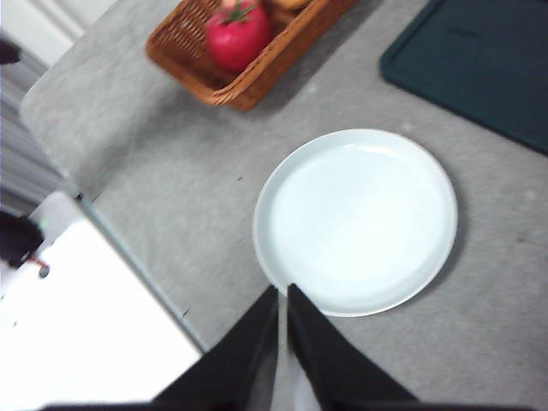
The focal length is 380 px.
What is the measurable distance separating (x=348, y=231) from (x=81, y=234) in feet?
1.126

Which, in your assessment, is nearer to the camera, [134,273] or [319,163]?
[319,163]

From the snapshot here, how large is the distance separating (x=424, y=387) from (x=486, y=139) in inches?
8.77

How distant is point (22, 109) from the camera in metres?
0.678

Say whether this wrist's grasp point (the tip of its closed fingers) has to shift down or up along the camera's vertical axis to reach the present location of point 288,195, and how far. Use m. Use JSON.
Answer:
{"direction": "up", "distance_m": 0.039}

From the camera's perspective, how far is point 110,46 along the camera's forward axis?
25.77 inches

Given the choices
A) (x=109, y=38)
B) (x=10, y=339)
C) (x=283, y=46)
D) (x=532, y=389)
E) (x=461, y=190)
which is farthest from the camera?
(x=109, y=38)

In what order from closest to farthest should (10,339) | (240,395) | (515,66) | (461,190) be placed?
1. (240,395)
2. (461,190)
3. (515,66)
4. (10,339)

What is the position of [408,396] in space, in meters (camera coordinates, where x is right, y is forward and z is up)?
(0.022, 0.068, -0.034)

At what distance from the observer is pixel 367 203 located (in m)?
0.369

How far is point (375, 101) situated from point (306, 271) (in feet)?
0.645

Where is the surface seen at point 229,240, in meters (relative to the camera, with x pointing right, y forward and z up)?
(-0.055, 0.415, -0.039)

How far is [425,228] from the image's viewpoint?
0.341m

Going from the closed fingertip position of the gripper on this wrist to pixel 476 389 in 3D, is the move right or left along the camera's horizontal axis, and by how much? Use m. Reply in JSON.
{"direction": "right", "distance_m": 0.143}

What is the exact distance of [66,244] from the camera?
49.7cm

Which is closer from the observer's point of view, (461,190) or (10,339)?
(461,190)

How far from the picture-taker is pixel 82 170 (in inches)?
21.66

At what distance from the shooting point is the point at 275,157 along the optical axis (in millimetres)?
436

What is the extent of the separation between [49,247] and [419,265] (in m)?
0.455

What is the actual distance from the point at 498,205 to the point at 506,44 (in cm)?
17.2

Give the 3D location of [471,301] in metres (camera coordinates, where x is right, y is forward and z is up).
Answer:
(0.151, 0.308, -0.077)

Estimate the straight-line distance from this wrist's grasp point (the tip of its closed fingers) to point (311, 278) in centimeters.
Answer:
24.2

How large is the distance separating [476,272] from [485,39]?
24.0 centimetres

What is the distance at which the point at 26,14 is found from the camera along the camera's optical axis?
983mm

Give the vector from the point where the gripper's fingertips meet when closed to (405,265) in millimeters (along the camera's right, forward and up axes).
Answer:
(107, 211, -24)

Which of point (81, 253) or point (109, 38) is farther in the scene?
point (109, 38)

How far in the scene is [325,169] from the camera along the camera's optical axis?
40.0 cm
